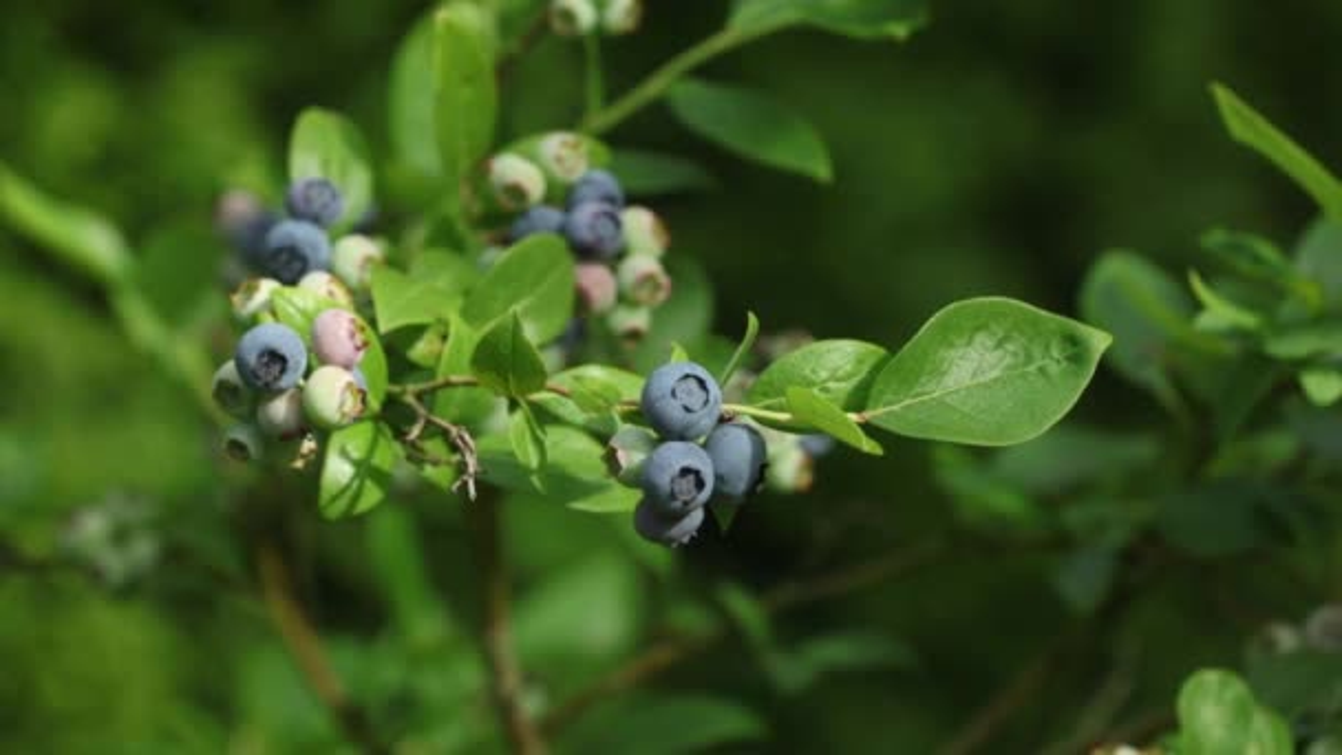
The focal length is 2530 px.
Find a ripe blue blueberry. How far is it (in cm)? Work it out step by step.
Position in the image: (680, 400)
Endpoints: (645, 385), (716, 418)
Size in the image = √((716 - 645)² + (418 - 385)²) = 78 px
Real size ≈ 1.4 cm
Distance = focal length · real size / size in the image = 2530 · 1.4 / 78 = 45.4 cm
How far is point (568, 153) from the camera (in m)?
0.529
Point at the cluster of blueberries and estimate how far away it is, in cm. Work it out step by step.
Position in the image: (274, 349)
Endpoints: (283, 440), (307, 179)
Size in the image = √((307 - 283)² + (440 - 179)²) = 262 px
Real size ≈ 4.9 cm
Distance = focal length · real size / size in the image = 2530 · 4.9 / 262 = 47.3 cm
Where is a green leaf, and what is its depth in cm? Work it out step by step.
Position in the image: (985, 374)
Endpoints: (868, 402), (1109, 343)
Size in the image = √((1109 - 868)² + (402 - 343)²) = 248 px
Real size ≈ 4.4 cm
Distance = focal length · real size / size in the image = 2530 · 4.4 / 248 = 44.9 cm
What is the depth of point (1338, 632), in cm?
55.7
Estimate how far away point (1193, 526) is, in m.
0.603
